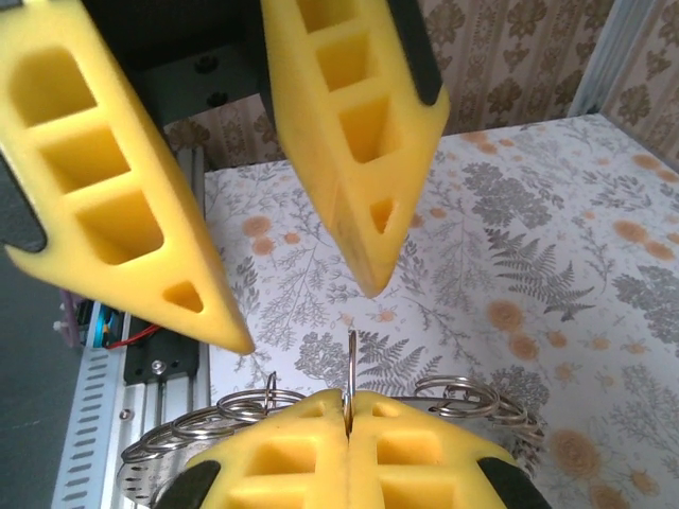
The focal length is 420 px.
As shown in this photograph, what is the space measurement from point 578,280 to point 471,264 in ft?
0.41

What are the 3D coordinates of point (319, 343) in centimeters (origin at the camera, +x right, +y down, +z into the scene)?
(-2.4, 9.4, 43.9)

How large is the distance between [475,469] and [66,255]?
7.0 centimetres

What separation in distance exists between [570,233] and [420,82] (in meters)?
0.55

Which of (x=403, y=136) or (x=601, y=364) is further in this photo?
(x=601, y=364)

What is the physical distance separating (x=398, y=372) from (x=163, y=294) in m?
0.37

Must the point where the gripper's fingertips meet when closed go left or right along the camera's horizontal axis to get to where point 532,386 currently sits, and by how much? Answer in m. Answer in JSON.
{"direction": "right", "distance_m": 0.184}

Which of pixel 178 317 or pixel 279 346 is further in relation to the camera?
pixel 279 346

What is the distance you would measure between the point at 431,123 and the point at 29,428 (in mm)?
473

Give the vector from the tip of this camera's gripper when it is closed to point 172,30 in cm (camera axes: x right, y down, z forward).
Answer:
(-4.2, -9.0, 0.6)

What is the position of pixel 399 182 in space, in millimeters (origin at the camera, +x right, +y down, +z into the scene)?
(10, -13, 76)

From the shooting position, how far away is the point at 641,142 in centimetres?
69.1

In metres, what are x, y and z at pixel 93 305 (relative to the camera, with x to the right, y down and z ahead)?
(-0.289, 0.060, 0.478)

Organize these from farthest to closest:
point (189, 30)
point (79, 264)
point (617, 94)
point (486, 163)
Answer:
1. point (617, 94)
2. point (486, 163)
3. point (189, 30)
4. point (79, 264)

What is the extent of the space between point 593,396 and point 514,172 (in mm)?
355

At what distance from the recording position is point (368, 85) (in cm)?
7.4

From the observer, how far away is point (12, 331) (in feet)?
1.49

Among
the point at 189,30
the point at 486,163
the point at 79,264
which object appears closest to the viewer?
the point at 79,264

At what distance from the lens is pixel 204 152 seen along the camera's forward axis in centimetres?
68.4

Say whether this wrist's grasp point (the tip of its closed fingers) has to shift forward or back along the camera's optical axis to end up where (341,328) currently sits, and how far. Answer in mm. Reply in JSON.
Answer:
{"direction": "forward", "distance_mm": 358}

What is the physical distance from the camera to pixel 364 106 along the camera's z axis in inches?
2.94

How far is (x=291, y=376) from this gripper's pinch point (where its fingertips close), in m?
0.34

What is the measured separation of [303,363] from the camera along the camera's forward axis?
42.3cm

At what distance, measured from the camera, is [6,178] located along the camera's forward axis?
0.06 metres

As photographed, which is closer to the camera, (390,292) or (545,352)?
(545,352)

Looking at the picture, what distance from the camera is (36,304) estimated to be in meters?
0.48

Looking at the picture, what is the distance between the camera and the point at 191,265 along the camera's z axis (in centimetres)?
6.8
